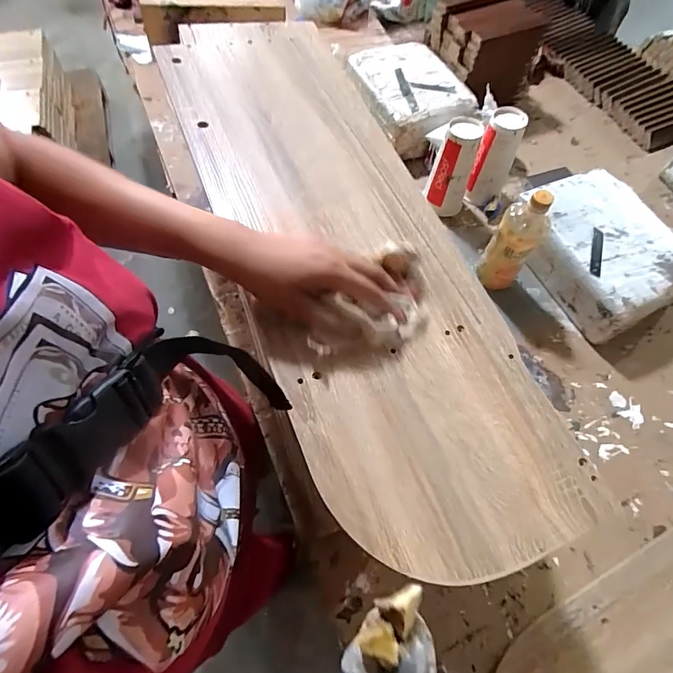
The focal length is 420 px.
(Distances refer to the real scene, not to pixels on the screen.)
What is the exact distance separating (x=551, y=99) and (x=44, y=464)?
1301 mm

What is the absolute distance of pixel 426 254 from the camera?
47.4 centimetres

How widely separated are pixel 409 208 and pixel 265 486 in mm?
1135

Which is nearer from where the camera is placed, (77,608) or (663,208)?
(77,608)

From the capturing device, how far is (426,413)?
376 mm

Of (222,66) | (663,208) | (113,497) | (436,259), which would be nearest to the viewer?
(113,497)

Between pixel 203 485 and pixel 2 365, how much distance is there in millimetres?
138

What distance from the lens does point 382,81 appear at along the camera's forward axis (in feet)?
3.131

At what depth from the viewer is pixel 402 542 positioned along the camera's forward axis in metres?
0.318

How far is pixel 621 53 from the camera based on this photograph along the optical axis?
1108 mm

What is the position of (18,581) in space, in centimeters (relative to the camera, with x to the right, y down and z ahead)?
(-13.0, 10.0, 17.1)

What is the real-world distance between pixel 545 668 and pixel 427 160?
893 millimetres

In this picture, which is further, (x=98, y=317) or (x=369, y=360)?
(x=369, y=360)

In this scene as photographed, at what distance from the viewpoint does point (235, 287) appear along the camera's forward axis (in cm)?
72.3

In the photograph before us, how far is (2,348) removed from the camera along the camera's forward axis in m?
0.182

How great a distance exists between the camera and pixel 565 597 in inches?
20.39

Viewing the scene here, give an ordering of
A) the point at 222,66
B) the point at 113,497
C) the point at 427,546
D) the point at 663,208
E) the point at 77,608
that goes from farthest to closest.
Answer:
the point at 663,208, the point at 222,66, the point at 427,546, the point at 113,497, the point at 77,608

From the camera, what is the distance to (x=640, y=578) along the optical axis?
1.743ft

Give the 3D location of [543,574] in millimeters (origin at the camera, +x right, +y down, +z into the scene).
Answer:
(264, 304, 534)

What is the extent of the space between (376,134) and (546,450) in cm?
46.4

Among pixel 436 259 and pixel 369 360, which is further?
pixel 436 259

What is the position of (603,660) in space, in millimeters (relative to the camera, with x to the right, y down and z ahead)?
(307, 374, 482)

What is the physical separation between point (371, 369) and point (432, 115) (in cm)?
75.0
